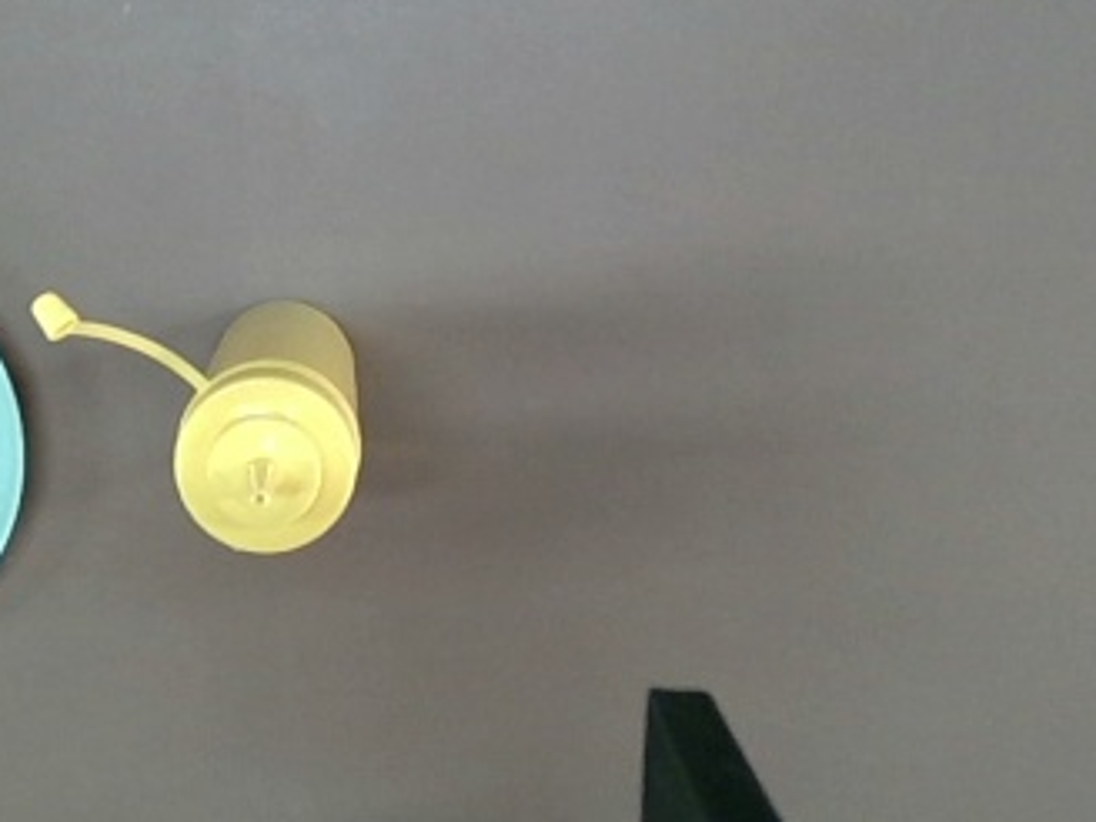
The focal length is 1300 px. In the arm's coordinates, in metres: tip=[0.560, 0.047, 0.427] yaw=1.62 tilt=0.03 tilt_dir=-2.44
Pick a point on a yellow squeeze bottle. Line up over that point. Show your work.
Yellow squeeze bottle: at (268, 436)
Where the gripper would land: (348, 296)
Offset right in the image ≈ -0.023 m
Offset up in the image ≈ -0.024 m
Image right, in the arm's axes = (cos(yaw), sin(yaw)) = (cos(1.62), sin(1.62)) = (-0.049, 0.999)
Image up, in the arm's axes = (-sin(yaw), cos(yaw)) = (-0.999, -0.049)
Move = offset right · image right + offset up · image up = -0.023 · (-0.049, 0.999) + (-0.024) · (-0.999, -0.049) = (0.025, -0.022) m
Goal = tip + move = (0.560, 0.047) + (0.025, -0.022) = (0.585, 0.025) m
Distance to move = √(0.025² + (-0.022)²) = 0.033 m
Lined up already (within 0.02 m)? 0.033 ≥ 0.02, so no
